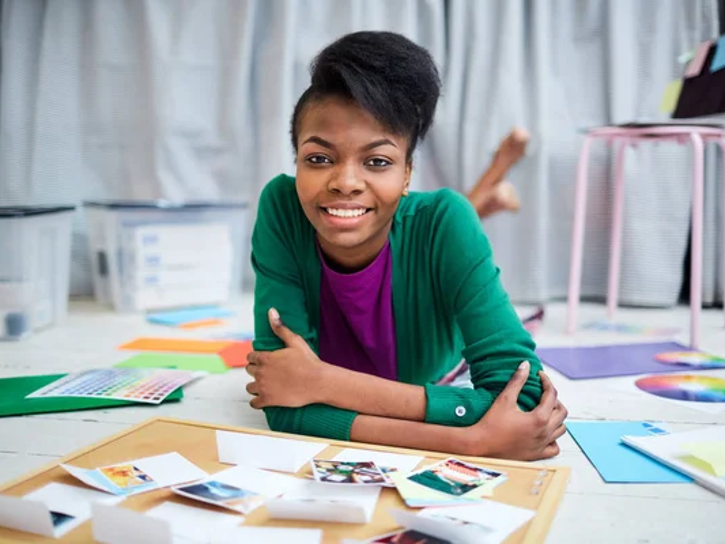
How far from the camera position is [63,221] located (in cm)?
193

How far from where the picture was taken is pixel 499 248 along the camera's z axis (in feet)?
7.62

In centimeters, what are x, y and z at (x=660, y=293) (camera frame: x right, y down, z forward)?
(93, 7, 219)

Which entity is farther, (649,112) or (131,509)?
(649,112)

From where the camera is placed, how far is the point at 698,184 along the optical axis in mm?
1659

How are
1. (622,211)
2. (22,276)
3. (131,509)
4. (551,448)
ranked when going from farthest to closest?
(622,211), (22,276), (551,448), (131,509)

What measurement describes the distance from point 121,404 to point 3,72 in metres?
1.70

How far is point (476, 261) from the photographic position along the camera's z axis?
3.34ft

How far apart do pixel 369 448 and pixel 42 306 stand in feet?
4.37

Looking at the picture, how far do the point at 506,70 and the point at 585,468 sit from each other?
5.24 ft

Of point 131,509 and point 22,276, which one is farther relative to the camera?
point 22,276

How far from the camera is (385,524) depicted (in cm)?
68

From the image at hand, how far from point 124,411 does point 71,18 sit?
67.8 inches

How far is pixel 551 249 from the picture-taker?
2.36 meters

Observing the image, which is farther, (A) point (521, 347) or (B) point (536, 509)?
(A) point (521, 347)

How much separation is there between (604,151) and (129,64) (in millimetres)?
1596

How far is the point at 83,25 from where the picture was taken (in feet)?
7.87

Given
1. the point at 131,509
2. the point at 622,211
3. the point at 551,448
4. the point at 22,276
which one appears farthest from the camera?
the point at 622,211

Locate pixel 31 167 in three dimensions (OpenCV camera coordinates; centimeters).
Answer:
(-111, -35, 240)

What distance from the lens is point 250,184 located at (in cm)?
245

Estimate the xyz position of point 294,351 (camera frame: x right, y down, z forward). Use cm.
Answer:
(-9, 11, 97)

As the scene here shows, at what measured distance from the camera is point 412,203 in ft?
3.66

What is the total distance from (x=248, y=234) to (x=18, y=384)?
1249 millimetres
